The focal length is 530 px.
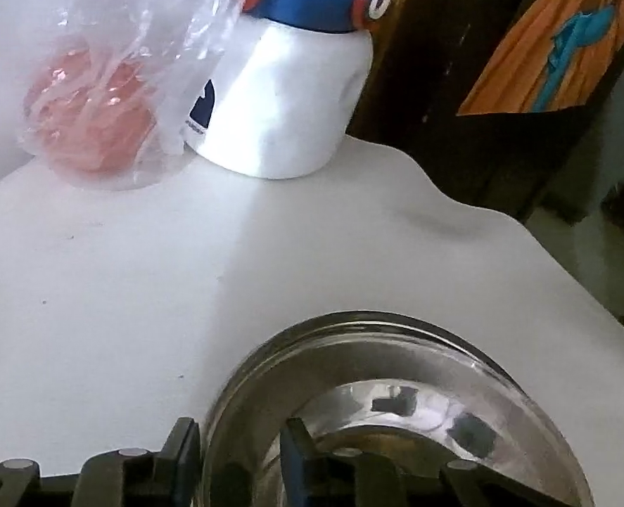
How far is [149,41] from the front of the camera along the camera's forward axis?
203mm

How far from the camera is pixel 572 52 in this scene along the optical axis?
31.70 inches

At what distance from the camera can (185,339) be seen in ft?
0.749

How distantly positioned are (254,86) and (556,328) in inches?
9.38

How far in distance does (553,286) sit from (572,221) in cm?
179.0

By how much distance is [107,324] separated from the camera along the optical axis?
0.220m

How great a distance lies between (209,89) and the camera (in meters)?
0.280

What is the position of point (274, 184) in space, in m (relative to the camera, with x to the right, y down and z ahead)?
(-0.023, -0.043, 0.324)

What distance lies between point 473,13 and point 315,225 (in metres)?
0.397

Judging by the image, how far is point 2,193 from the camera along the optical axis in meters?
0.250

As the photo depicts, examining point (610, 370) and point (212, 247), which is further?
point (610, 370)

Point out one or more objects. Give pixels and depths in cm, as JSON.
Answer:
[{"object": "plate", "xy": [411, 384], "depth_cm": 20.2}]

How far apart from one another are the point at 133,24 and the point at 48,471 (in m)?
0.187

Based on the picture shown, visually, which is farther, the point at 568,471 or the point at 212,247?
the point at 212,247

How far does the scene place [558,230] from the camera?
179.3cm

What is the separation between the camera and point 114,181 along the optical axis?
0.269 m

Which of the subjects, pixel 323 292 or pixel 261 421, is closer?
pixel 261 421

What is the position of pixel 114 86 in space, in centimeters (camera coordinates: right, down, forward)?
(-9.0, -8.1, 22.8)
